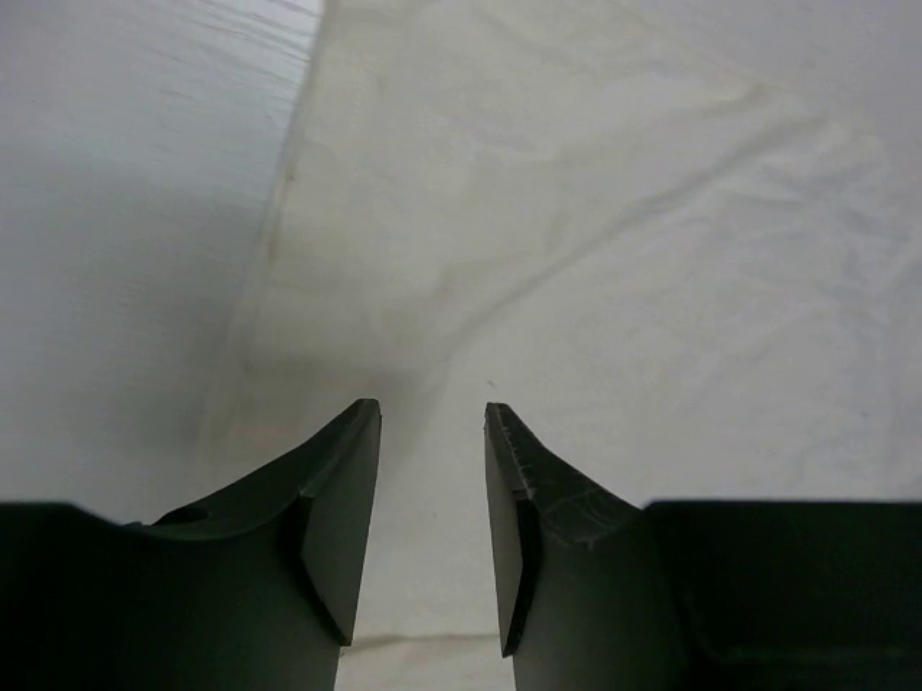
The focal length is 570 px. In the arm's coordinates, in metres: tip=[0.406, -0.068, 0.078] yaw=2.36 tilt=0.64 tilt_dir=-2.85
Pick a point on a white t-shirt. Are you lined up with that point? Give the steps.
White t-shirt: at (650, 231)
Spot straight below the gripper: (375, 340)
Error right in the image ≈ 0.114 m
Error up in the image ≈ 0.036 m
Image right, in the arm's axes = (cos(yaw), sin(yaw)) = (cos(2.36), sin(2.36)) = (-0.710, 0.704)
Image up, in the arm's axes = (-sin(yaw), cos(yaw)) = (-0.704, -0.710)
Move = error right * image right + error up * image up = 0.114 * (-0.710, 0.704) + 0.036 * (-0.704, -0.710) = (-0.106, 0.055) m
Goal = tip + move = (0.406, -0.068) + (-0.106, 0.055) = (0.300, -0.013) m
Length of the move = sqrt((-0.106)^2 + 0.055^2) = 0.119 m
Lined up (within 0.02 m)? 0.119 >= 0.02, so no
